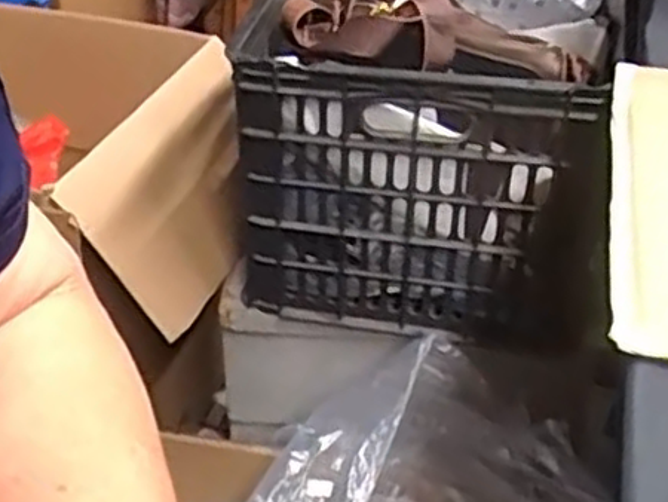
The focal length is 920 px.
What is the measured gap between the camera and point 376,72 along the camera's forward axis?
2.488ft

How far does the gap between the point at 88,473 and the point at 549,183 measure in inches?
23.33

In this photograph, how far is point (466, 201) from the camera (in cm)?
81.4

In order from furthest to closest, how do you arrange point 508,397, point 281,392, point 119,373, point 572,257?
point 281,392 → point 508,397 → point 572,257 → point 119,373

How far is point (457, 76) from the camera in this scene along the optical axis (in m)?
0.749

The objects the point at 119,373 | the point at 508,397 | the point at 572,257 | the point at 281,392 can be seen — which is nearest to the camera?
the point at 119,373

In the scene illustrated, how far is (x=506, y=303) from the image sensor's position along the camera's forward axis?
2.801 feet

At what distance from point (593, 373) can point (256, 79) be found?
0.396m

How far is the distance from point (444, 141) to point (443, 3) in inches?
5.39

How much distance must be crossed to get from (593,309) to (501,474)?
0.169 m

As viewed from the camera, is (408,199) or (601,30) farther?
(601,30)

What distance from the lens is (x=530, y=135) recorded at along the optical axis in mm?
768

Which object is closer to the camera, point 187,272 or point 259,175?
point 259,175

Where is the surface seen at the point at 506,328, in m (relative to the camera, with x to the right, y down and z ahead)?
(0.158, 0.070, 0.867)

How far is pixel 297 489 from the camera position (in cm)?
74.4

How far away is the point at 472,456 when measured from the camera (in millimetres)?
860

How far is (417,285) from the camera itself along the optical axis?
0.886m

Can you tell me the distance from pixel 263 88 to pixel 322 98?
0.178 feet

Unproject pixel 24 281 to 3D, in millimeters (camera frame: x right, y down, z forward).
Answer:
(-106, 10, 313)

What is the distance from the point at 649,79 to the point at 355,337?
411mm

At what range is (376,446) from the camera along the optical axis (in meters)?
0.769

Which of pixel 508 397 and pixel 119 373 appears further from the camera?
pixel 508 397

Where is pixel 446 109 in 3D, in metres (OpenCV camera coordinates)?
(0.093, -0.119, 0.767)
